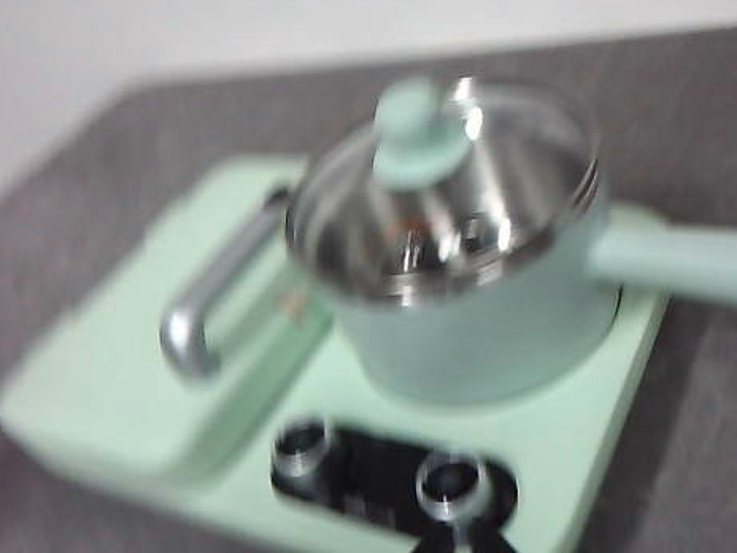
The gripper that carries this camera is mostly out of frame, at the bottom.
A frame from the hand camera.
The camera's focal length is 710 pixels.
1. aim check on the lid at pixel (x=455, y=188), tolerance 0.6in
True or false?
False
